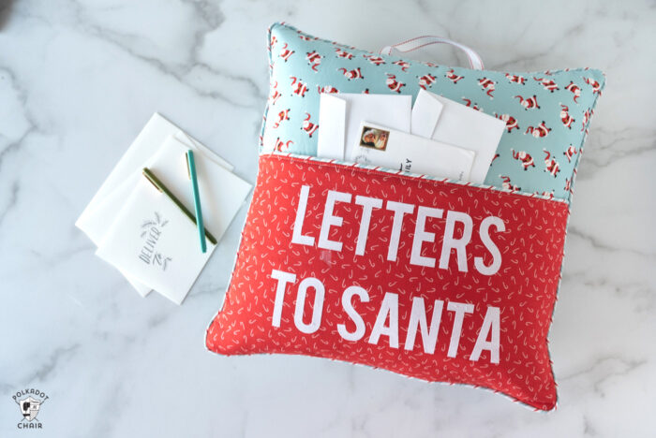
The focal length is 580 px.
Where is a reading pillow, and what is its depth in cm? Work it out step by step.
Pixel: (406, 232)
Endpoints: (243, 238), (566, 224)
Size in the image = √((566 − 243)² + (238 − 224)²) = 323 px
Actual size ≈ 35.8 cm
Depth = focal length × actual size / size in the image = 580 × 35.8 / 323 = 64.3 cm
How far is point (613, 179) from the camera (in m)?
0.813
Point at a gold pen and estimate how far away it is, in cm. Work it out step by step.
Pixel: (174, 199)
Endpoints: (143, 167), (216, 243)
Size in the image = √((216 − 143)² + (243 − 167)²) = 105 px
Actual size ≈ 14.4 cm
Depth = focal length × actual size / size in the image = 580 × 14.4 / 105 = 79.5 cm
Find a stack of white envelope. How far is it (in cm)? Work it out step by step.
Pixel: (156, 216)
Endpoints: (132, 285), (190, 138)
Size in the image = √((190 − 132)² + (285 − 138)²) = 158 px
Actual size ≈ 22.2 cm
Depth = focal length × actual size / size in the image = 580 × 22.2 / 158 = 81.5 cm
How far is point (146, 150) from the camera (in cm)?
81.5
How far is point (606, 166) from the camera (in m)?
0.814
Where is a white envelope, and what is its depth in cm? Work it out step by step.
Pixel: (129, 168)
Endpoints: (90, 238), (174, 125)
Size in the image = √((174 − 90)² + (238 − 125)²) = 141 px
Actual size ≈ 19.9 cm
Depth = focal length × actual size / size in the image = 580 × 19.9 / 141 = 81.9 cm
